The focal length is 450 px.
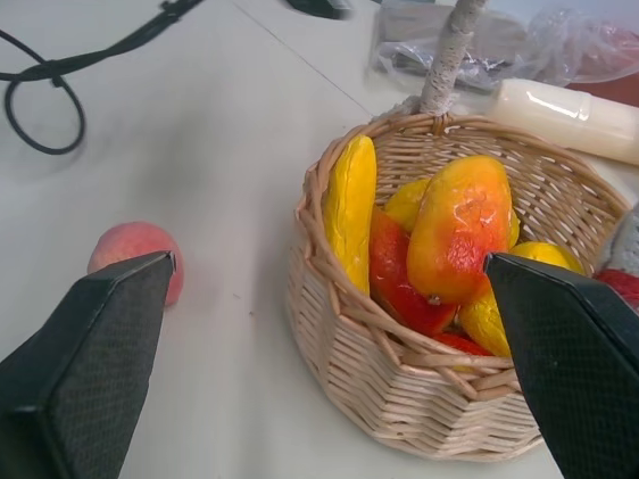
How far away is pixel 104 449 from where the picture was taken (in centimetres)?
6.6

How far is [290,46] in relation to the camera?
1.813 feet

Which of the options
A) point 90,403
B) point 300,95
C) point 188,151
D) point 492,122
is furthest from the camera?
point 300,95

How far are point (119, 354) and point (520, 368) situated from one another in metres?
0.072

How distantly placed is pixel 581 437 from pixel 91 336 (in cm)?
7.3

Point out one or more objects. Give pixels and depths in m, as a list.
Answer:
- cream bottle (580, 118): 0.460 m

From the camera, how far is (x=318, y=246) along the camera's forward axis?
0.724ft

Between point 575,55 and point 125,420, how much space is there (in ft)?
1.905

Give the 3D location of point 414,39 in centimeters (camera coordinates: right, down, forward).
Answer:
(11.7, -24.7, 55.1)

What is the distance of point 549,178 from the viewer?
300 millimetres

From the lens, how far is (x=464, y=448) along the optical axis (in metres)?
0.226

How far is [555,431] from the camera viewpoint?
7.6 centimetres

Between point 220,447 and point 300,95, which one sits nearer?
point 220,447

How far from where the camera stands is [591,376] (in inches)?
2.65

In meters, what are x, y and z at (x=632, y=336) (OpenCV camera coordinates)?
(0.043, 0.013, 0.064)

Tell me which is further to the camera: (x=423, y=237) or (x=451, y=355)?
(x=423, y=237)

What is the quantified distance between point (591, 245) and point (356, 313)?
0.576 ft

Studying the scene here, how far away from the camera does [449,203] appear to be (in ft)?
0.830
